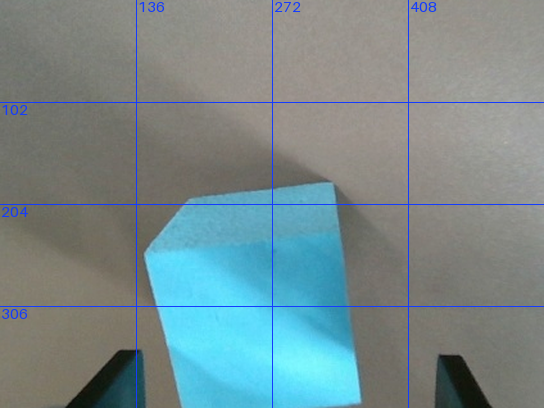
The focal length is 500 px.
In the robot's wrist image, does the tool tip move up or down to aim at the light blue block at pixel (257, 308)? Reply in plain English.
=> Up from the camera's view.
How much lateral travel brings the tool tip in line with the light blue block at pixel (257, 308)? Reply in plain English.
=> 1.0 centimeters to the left.
